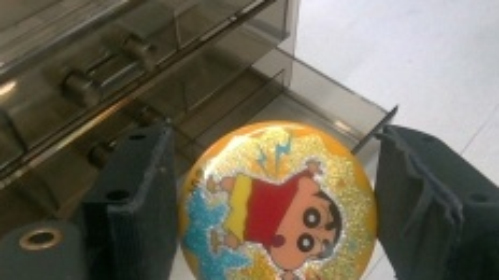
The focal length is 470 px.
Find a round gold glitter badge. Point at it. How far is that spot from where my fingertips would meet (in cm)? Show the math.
Where the fingertips would meet: at (266, 186), depth ~ 10.8 cm
Round gold glitter badge: at (278, 218), depth ~ 9.6 cm
Ahead = object depth - fingertip depth = 9.6 - 10.8 = -1.2 cm
Right of the fingertips ~ 0.2 cm
Down from the fingertips ~ 0.7 cm
Distance = sqrt(ahead**2 + right**2 + down**2) = sqrt((-1.2)**2 + 0.2**2 + 0.7**2) = 1.4 cm
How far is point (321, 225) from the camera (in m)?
0.10
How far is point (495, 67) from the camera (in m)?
0.30
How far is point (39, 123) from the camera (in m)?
0.15
